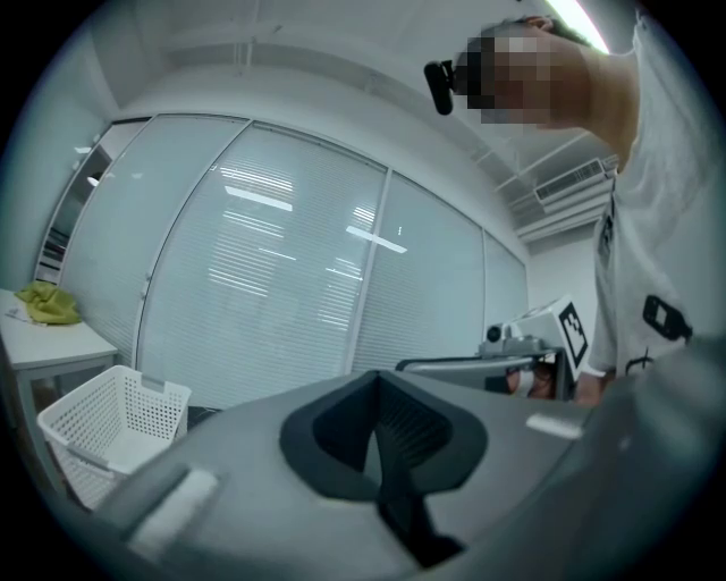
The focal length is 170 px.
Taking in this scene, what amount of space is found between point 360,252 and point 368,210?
31.2 centimetres

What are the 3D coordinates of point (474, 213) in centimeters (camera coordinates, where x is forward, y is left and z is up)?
(155.9, -113.1, 80.5)

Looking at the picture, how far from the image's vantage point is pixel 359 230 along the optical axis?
101.9cm

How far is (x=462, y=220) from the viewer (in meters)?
1.451

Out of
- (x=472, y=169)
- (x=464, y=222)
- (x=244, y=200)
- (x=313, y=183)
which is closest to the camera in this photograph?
(x=244, y=200)

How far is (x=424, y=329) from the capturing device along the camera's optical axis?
110.2cm

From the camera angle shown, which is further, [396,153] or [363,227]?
[396,153]

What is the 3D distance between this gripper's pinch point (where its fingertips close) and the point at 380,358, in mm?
918

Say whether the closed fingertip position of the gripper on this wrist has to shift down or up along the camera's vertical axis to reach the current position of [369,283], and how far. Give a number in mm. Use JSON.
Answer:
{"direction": "up", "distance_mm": 90}

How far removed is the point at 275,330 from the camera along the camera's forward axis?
2.524 ft

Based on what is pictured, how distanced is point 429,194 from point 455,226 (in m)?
0.367

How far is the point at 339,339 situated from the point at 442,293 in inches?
32.04

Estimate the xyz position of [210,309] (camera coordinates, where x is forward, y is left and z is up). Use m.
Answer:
(0.656, 0.770, -0.097)

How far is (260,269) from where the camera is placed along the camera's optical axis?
2.558ft

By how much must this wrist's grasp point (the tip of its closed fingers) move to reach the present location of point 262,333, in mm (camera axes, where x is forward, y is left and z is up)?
(634, 524, -160)

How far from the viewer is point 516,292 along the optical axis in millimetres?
1708

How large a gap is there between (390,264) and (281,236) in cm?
66.3

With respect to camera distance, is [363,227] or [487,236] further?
[487,236]

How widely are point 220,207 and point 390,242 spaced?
1050 millimetres

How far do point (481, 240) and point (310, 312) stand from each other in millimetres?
1734

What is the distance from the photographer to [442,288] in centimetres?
121.4

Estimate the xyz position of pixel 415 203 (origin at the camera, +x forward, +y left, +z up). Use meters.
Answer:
(1.244, -0.376, 0.681)

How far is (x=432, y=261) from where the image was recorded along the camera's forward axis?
3.986 ft

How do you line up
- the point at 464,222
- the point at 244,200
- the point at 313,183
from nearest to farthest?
1. the point at 244,200
2. the point at 313,183
3. the point at 464,222

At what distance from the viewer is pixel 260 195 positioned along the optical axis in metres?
0.815

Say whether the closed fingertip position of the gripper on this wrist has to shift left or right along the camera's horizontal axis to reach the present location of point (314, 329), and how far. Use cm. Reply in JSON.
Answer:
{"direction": "left", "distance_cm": 28.4}

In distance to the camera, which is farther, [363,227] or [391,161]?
[391,161]
